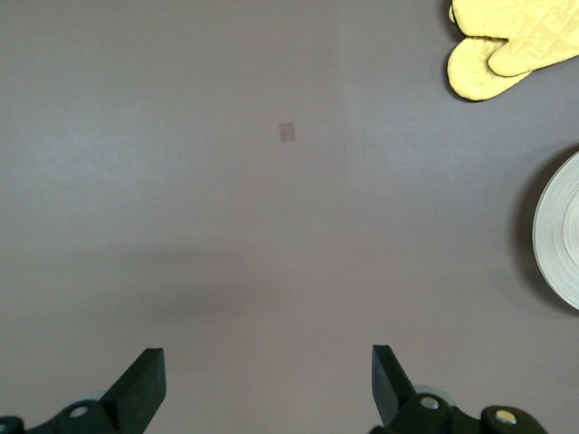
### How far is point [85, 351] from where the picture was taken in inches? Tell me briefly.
Looks like 24.5 inches.

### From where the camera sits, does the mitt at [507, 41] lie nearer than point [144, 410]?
No

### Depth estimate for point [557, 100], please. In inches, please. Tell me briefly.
Roughly 21.7 inches.

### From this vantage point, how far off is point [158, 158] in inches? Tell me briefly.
Somewhere near 23.0 inches.

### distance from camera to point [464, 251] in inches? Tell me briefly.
Depth: 22.9 inches.

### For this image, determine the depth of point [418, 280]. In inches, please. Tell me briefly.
Somewhere near 23.2 inches.

